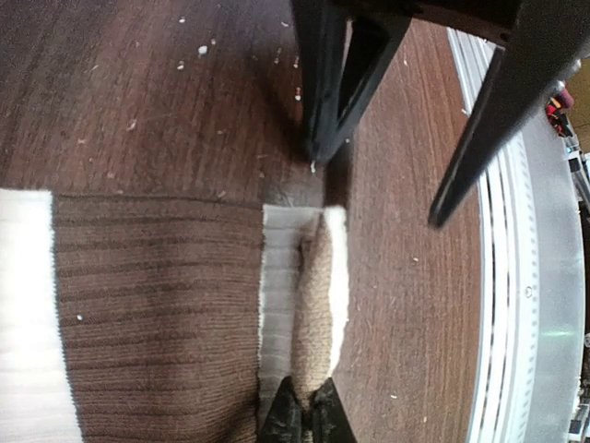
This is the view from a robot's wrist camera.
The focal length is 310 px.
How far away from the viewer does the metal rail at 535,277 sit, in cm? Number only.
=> 23.3
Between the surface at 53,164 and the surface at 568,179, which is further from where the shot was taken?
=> surface at 568,179
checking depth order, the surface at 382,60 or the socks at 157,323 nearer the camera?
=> socks at 157,323
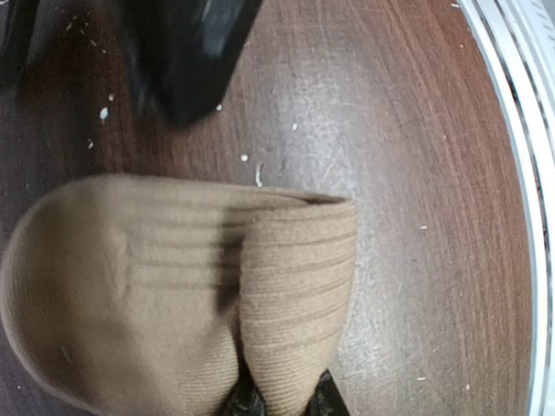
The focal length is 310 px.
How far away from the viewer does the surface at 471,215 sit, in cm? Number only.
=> 11.9
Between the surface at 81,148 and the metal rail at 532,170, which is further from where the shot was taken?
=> metal rail at 532,170
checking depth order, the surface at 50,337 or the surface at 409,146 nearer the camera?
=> surface at 50,337
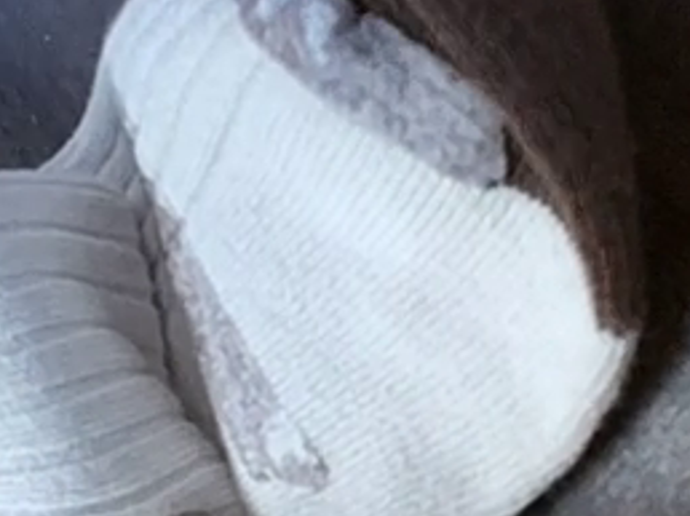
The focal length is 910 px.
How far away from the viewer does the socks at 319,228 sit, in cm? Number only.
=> 7.9
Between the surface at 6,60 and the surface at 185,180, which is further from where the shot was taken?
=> surface at 6,60
